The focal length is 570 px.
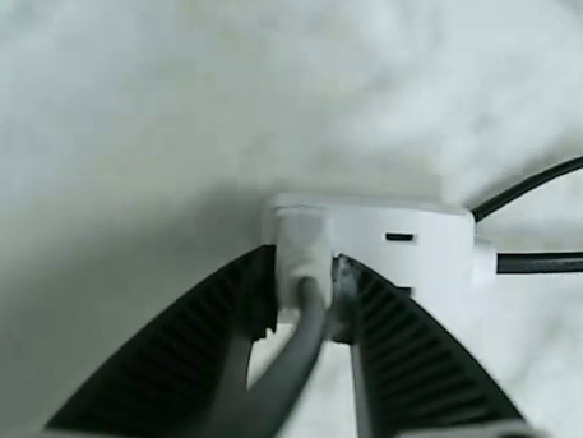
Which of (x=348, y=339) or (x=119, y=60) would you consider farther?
(x=119, y=60)

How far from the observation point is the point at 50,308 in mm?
144

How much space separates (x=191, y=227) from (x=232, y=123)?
28 millimetres

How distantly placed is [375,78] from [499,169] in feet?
0.132

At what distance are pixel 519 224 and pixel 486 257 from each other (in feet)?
0.050

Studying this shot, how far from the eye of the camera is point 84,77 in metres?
0.146

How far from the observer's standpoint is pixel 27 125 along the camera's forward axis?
14.5 centimetres

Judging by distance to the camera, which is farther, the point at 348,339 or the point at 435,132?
the point at 435,132

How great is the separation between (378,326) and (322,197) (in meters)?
0.041

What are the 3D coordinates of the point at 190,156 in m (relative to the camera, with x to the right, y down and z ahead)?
(-0.025, -0.016, 0.146)

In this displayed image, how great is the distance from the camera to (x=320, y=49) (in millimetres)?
148

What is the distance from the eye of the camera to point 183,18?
147 millimetres

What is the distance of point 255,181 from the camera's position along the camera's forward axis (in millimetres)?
146

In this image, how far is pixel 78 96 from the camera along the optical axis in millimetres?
146

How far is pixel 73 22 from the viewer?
0.147 m

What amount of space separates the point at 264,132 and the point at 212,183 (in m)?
0.018

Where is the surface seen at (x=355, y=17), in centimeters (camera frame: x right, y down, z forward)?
(1.7, -5.3, 14.8)

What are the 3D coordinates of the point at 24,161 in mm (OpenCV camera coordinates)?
(-65, -14, 145)

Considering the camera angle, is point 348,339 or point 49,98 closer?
point 348,339

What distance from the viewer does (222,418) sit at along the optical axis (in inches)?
3.53

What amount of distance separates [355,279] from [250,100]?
0.054 m
